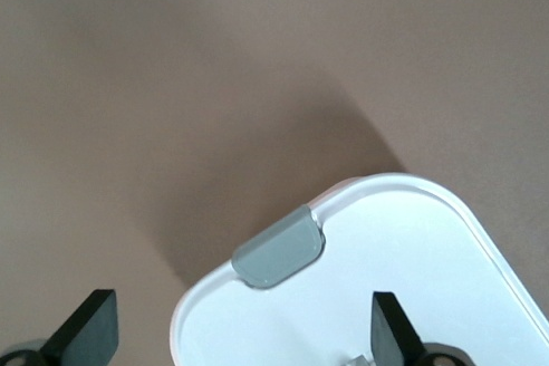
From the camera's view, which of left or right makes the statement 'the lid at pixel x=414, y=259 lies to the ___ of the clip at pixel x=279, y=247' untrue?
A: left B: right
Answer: A
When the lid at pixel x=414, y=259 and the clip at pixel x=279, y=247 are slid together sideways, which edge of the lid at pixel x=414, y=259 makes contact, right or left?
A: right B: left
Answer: B
